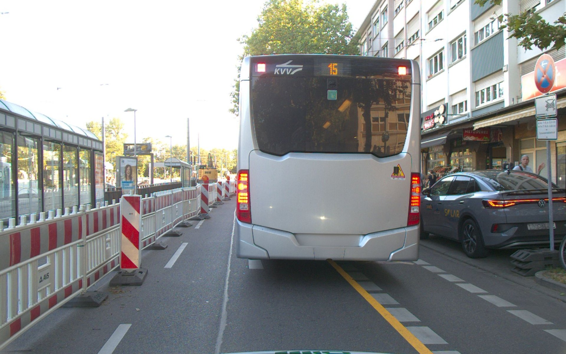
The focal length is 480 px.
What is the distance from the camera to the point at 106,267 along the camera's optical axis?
6483 millimetres

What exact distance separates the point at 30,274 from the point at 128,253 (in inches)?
105

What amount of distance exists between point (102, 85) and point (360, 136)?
19.7m

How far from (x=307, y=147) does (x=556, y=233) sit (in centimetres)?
500

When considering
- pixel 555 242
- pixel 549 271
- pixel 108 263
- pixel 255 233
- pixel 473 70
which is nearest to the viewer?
pixel 255 233

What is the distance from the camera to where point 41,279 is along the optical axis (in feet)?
14.5

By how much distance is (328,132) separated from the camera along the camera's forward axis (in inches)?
246

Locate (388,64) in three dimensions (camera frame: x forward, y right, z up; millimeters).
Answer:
(6308, 1338, 1385)

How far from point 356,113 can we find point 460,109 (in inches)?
872

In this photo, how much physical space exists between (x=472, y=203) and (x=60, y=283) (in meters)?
7.26

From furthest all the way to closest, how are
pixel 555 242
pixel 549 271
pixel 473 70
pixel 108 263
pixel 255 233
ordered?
pixel 473 70 > pixel 555 242 > pixel 549 271 > pixel 108 263 > pixel 255 233

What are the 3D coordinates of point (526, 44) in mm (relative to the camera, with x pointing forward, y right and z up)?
(7213, 3621, 1867)

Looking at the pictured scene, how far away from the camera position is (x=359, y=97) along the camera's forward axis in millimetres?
6277

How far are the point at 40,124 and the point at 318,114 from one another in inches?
302

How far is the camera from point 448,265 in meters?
8.44

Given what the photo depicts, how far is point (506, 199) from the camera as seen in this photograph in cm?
835

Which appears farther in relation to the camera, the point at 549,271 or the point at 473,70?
the point at 473,70

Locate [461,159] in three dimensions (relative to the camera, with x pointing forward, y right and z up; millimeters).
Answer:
(25166, 9201, 749)

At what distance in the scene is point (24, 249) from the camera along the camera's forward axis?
13.4 feet

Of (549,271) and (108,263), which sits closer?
(108,263)

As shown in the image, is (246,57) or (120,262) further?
(120,262)

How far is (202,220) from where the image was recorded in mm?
16727

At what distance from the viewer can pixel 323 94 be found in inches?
247
